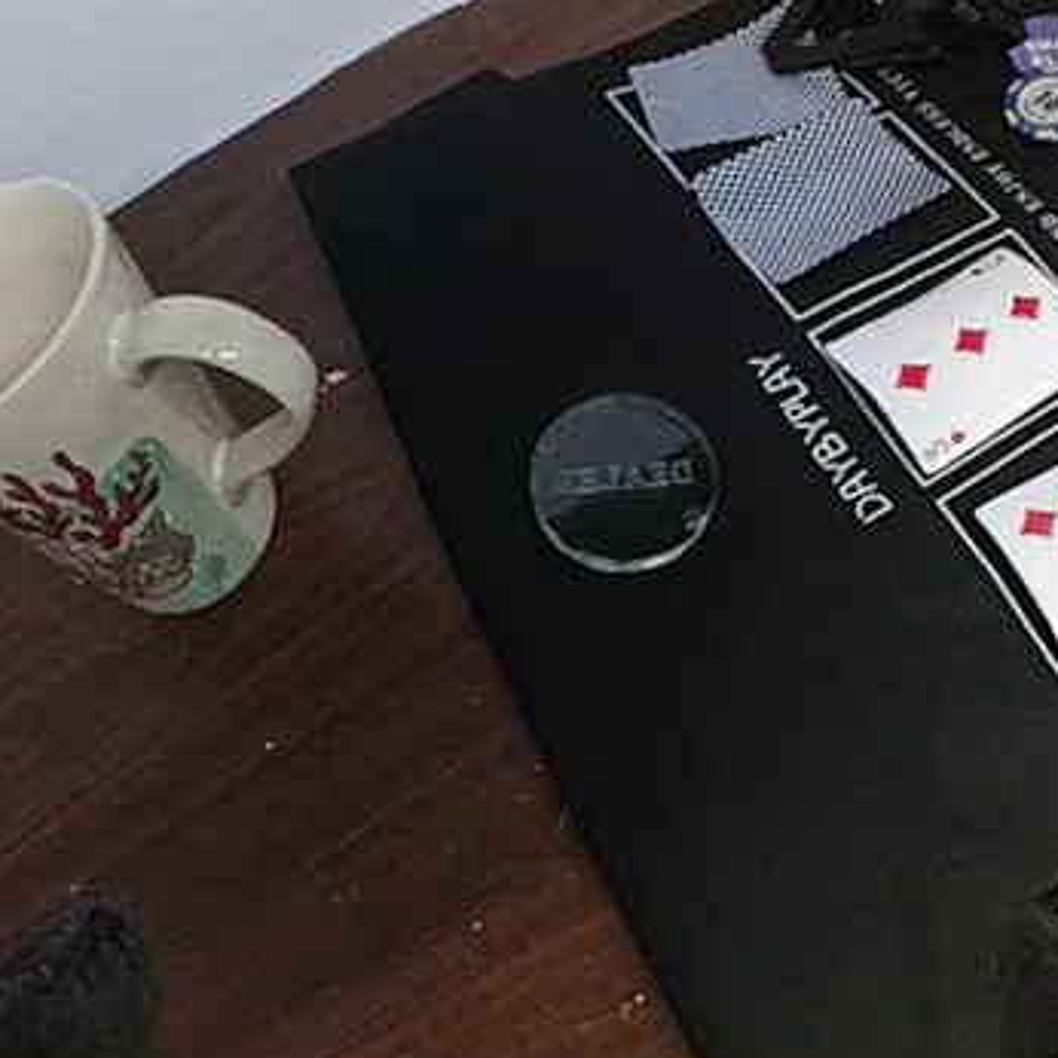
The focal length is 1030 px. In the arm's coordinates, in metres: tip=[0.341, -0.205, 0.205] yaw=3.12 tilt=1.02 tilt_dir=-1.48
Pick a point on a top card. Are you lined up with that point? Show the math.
Top card: at (958, 365)
Where the gripper would land, going straight down: (704, 1009)
Offset right in the picture ≈ 0.097 m
Offset up in the picture ≈ 0.196 m
Picture right, in the arm's axes = (cos(yaw), sin(yaw)) = (cos(3.12), sin(3.12)) = (-1.000, 0.022)
Picture up, in the arm's axes = (-sin(yaw), cos(yaw)) = (-0.022, -1.000)
Move = offset right * picture right + offset up * picture up = 0.097 * (-1.000, 0.022) + 0.196 * (-0.022, -1.000) = (-0.101, -0.194) m
Goal = tip + move = (0.341, -0.205) + (-0.101, -0.194) = (0.240, -0.399) m
Distance to move = sqrt((-0.101)^2 + (-0.194)^2) = 0.219 m
Lined up (within 0.02 m)? 0.219 >= 0.02, so no
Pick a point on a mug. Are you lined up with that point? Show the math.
Mug: at (90, 451)
Where the gripper would land, going straight down: (704, 1009)
Offset right in the picture ≈ -0.149 m
Offset up in the picture ≈ 0.130 m
Picture right, in the arm's axes = (cos(yaw), sin(yaw)) = (cos(3.12), sin(3.12)) = (-1.000, 0.022)
Picture up, in the arm's axes = (-sin(yaw), cos(yaw)) = (-0.022, -1.000)
Move = offset right * picture right + offset up * picture up = -0.149 * (-1.000, 0.022) + 0.130 * (-0.022, -1.000) = (0.146, -0.133) m
Goal = tip + move = (0.341, -0.205) + (0.146, -0.133) = (0.487, -0.338) m
Distance to move = sqrt(0.146^2 + (-0.133)^2) = 0.197 m
Lined up (within 0.02 m)? 0.197 >= 0.02, so no
